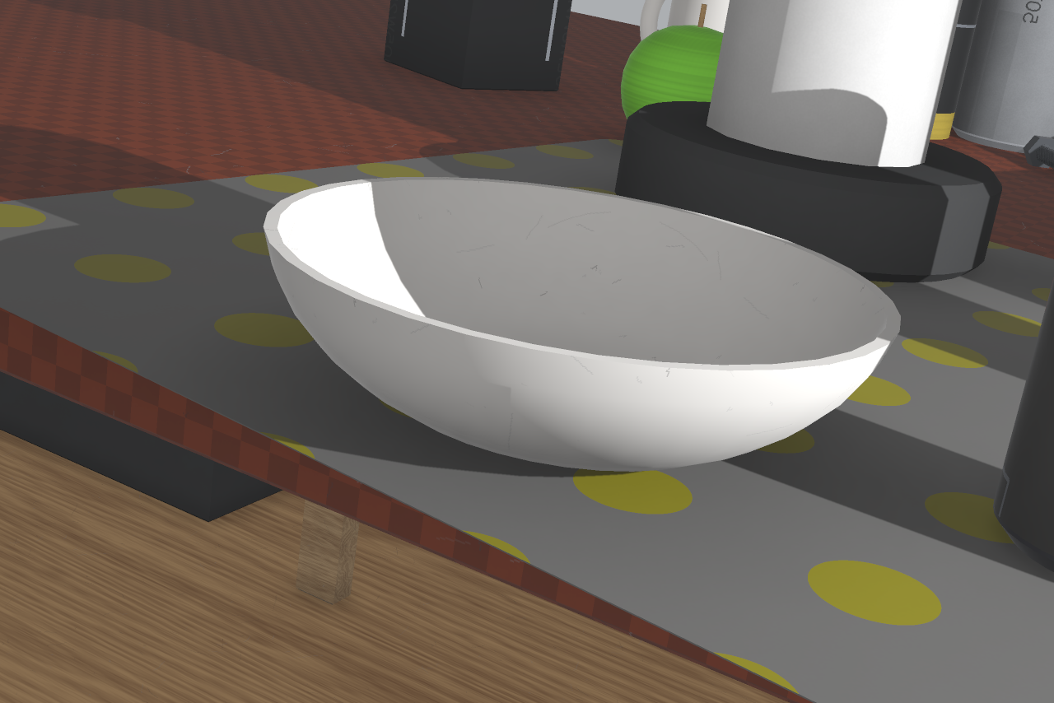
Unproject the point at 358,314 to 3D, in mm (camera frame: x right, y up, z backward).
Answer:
(-32, 7, -292)

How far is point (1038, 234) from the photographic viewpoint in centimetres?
64.8

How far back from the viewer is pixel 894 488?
344 millimetres

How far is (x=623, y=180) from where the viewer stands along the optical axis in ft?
1.860

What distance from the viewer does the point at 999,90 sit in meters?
0.856

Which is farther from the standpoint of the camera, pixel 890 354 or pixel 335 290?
pixel 890 354

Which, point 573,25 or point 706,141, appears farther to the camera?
point 573,25

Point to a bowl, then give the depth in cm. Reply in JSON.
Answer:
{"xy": [576, 302], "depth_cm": 40.2}

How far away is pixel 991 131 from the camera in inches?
33.96

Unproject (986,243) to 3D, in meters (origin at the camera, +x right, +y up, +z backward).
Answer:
(0.169, 0.040, -0.556)

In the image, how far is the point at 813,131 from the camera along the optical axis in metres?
0.533

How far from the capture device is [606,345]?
1.291ft

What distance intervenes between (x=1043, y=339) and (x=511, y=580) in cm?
12.4

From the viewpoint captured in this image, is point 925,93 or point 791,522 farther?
point 925,93

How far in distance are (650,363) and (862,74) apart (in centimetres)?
28.2

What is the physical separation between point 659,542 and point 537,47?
547mm

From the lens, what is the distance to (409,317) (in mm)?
284

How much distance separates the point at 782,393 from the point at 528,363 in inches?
2.02
